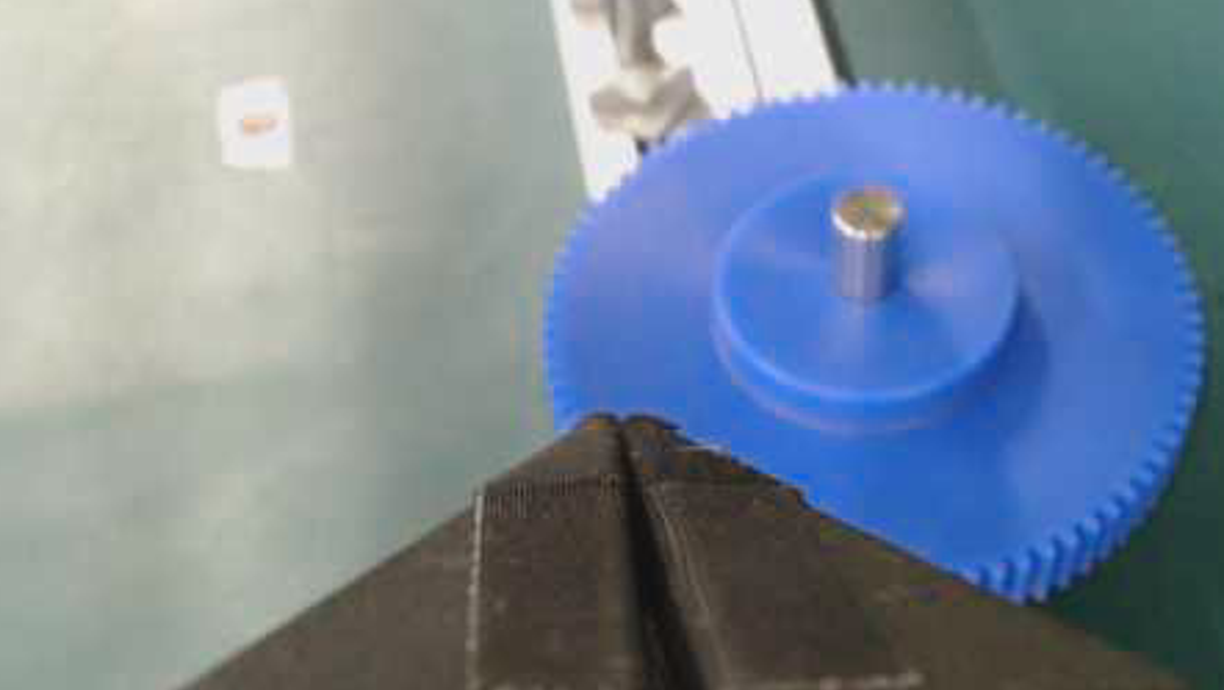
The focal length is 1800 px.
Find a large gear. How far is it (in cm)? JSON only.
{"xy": [992, 414], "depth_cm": 31.9}
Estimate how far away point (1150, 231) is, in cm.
33.8
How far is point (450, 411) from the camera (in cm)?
40.3
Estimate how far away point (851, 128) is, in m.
0.36
